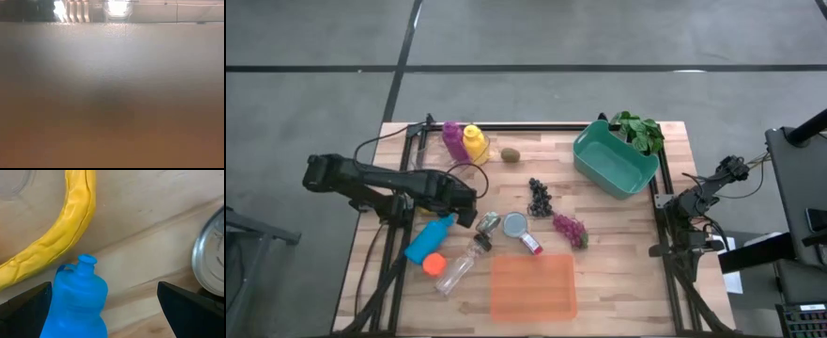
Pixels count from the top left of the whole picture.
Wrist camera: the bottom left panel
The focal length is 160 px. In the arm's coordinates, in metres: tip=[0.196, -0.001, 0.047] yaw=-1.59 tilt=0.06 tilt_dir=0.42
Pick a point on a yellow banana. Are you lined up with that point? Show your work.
Yellow banana: at (48, 241)
Where the gripper would land: (102, 260)
Gap right in the image: about -0.047 m
Gap up in the image: about 0.027 m
Image right, in the arm's axes = (cos(yaw), sin(yaw)) = (cos(-1.59), sin(-1.59)) = (-0.019, -1.000)
Image up, in the arm's axes = (-sin(yaw), cos(yaw)) = (1.000, -0.019)
Move = gap right * image right + gap up * image up = -0.047 * (-0.019, -1.000) + 0.027 * (1.000, -0.019) = (0.028, 0.046) m
Target = tip + move = (0.196, -0.001) + (0.028, 0.046) = (0.224, 0.045) m
Distance to move = sqrt(0.028^2 + 0.046^2) = 0.054 m
Lined up (within 0.02 m)? 0.054 >= 0.02, so no
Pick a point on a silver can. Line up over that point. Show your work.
Silver can: at (222, 254)
Where the gripper would land: (102, 260)
Gap right in the image: about 0.099 m
Gap up in the image: about 0.017 m
Image right, in the arm's axes = (cos(yaw), sin(yaw)) = (cos(-1.59), sin(-1.59)) = (-0.019, -1.000)
Image up, in the arm's axes = (-sin(yaw), cos(yaw)) = (1.000, -0.019)
Move = gap right * image right + gap up * image up = 0.099 * (-0.019, -1.000) + 0.017 * (1.000, -0.019) = (0.015, -0.099) m
Target = tip + move = (0.196, -0.001) + (0.015, -0.099) = (0.211, -0.100) m
Distance to move = sqrt(0.015^2 + (-0.099)^2) = 0.100 m
Lined up before moving (within 0.02 m)? 0.100 >= 0.02, so no
